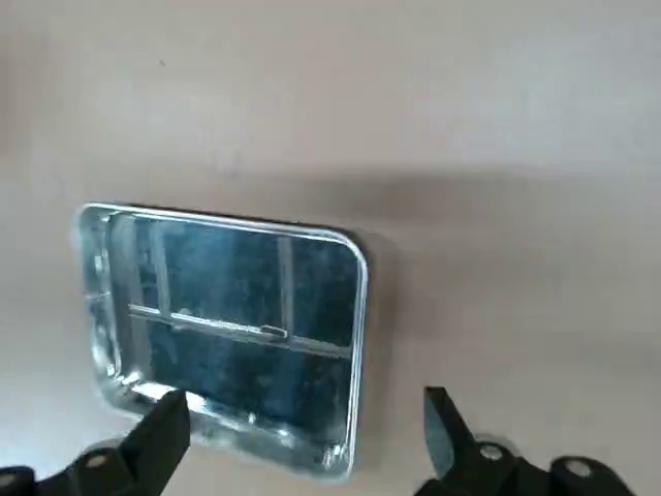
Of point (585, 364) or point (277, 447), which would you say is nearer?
point (585, 364)

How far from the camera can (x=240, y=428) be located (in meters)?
0.352

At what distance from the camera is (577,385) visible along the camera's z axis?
0.253 meters

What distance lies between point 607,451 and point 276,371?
23.7cm

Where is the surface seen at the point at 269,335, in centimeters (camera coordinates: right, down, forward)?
(-5.1, 6.9, 32.3)

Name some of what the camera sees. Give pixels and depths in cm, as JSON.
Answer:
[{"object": "tray", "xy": [222, 326], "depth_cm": 33.7}]

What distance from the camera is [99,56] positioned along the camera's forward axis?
1.063 feet

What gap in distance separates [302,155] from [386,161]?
0.061 m

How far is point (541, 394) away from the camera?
26.2cm

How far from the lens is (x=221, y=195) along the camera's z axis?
1.031ft

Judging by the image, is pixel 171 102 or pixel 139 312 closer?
pixel 171 102

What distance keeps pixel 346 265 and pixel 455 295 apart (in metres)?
0.077

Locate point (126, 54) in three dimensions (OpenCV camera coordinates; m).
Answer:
(-0.163, -0.155, 0.314)

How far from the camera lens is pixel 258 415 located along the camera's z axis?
1.142 feet

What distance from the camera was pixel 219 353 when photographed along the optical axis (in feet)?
1.136

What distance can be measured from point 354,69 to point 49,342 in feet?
1.406

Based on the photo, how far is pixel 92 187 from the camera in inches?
14.17

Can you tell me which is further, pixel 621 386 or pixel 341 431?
pixel 341 431
